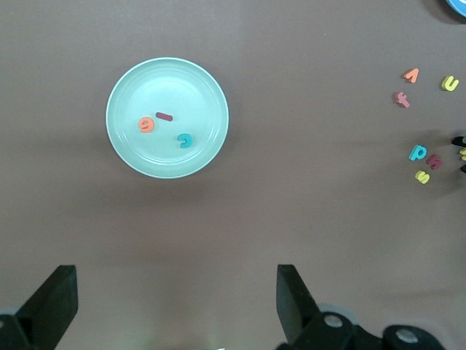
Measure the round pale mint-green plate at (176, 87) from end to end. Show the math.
Actual size ≈ 19.7 cm
Endpoints: (106, 118), (228, 118)
Size in the image = 228 − 106 = 122 px
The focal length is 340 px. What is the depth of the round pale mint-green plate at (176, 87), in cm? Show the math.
Depth = focal length × actual size / size in the image = 340 × 19.7 / 122 = 54.9 cm
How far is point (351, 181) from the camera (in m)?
0.645
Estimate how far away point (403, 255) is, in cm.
70.0
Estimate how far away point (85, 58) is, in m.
0.534
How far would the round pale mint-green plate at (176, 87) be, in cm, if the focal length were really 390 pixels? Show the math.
Depth = focal length × actual size / size in the image = 390 × 19.7 / 122 = 63.0 cm
